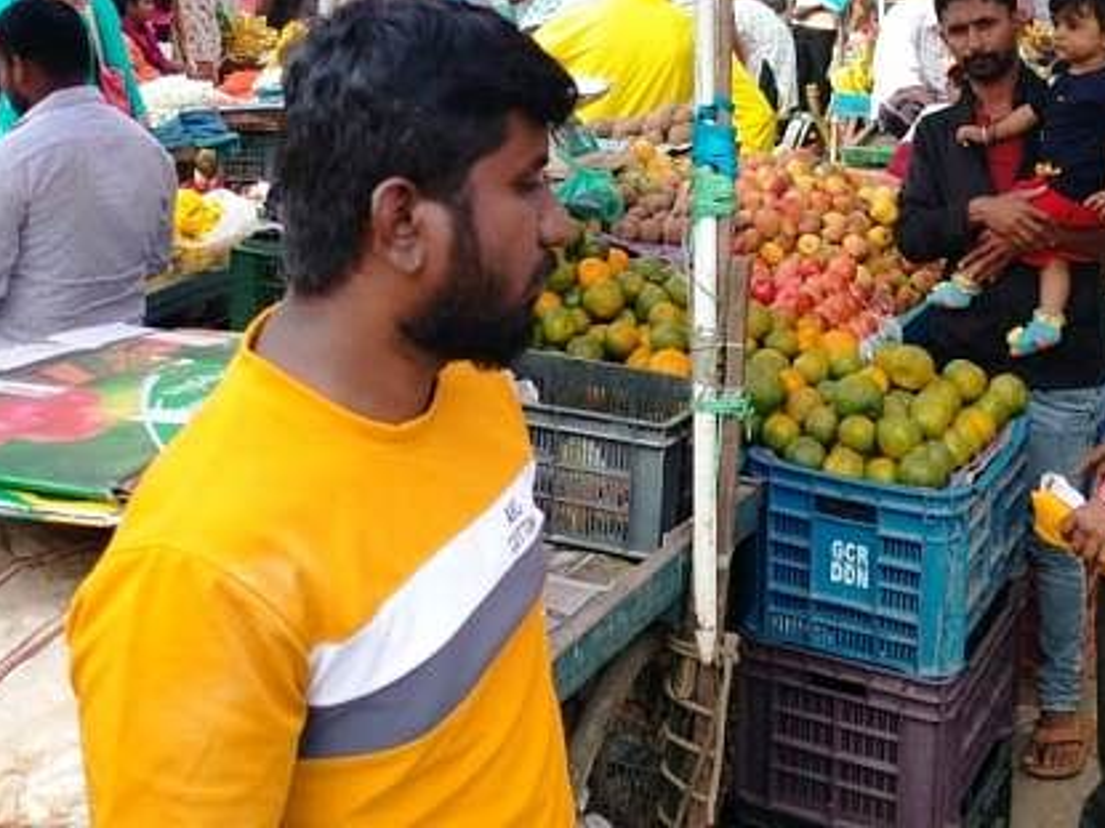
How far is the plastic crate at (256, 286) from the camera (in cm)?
553.1
